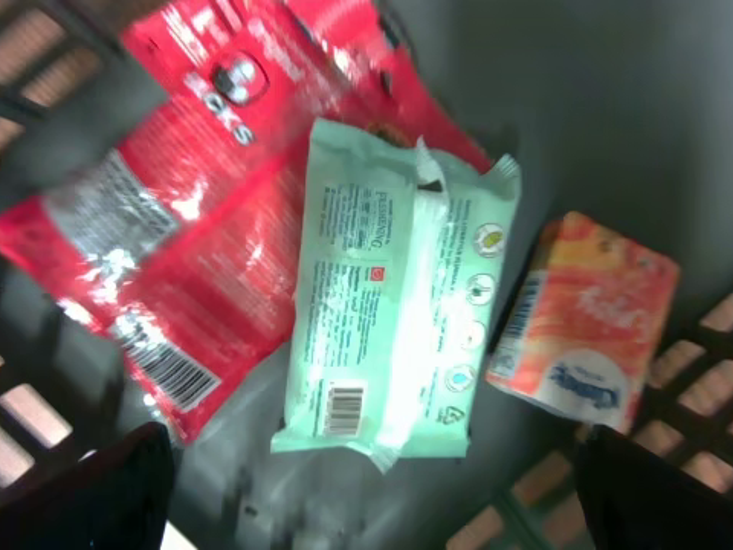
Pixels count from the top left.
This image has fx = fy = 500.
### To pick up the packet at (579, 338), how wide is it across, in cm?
About 6 centimeters.

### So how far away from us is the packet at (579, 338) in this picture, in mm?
189 millimeters or so.

